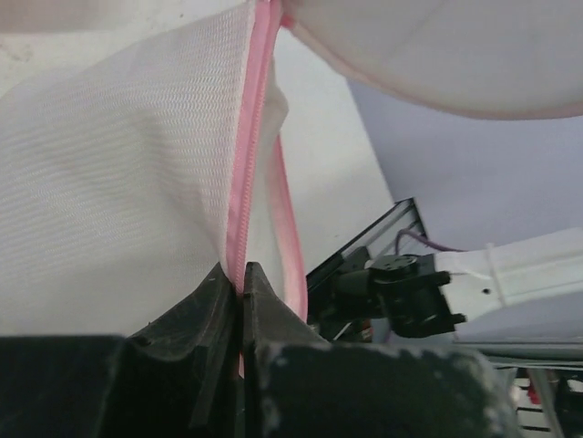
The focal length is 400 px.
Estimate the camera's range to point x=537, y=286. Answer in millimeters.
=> 386 mm
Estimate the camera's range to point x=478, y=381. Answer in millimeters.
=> 32 mm
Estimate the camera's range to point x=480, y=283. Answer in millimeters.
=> 400 mm
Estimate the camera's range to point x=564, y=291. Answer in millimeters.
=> 381 mm
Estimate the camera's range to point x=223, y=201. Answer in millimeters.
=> 110 mm
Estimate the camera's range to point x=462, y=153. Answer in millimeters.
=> 672 mm
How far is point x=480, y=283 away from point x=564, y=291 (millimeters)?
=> 68 mm
